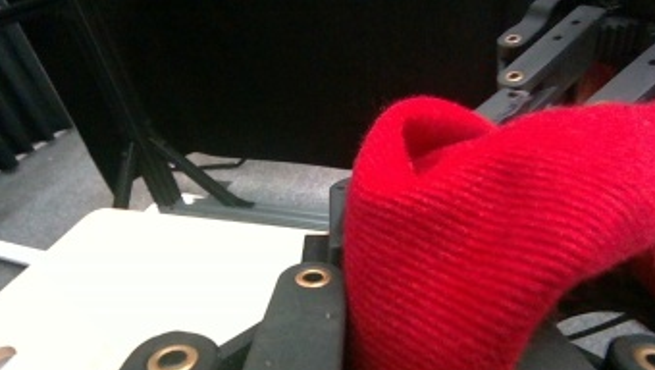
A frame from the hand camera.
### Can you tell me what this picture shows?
A close-up view from a gripper shows a bright red ribbed piece of fabric bunched up beside dark mechanical parts, with a white flat surface, a grey floor and a black backdrop behind.

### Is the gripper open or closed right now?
It's hard to tell, because the red item hides much of the gripper.

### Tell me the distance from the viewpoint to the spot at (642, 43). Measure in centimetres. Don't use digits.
fifteen centimetres

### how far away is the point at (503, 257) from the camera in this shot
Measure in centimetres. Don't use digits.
six centimetres

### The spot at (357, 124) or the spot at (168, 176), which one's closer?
the spot at (357, 124)

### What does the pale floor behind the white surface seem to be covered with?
It looks like grey carpet.

